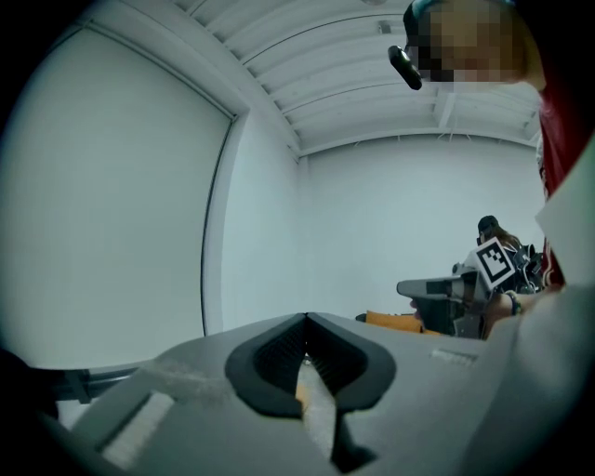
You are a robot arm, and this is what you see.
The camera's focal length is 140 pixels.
The camera is separated from point [389, 162] by 1.39 m.
The range from the camera to point [403, 237] is 1.25 m.
Relative to the camera, point [224, 231] sits at a depth of 0.79 m.
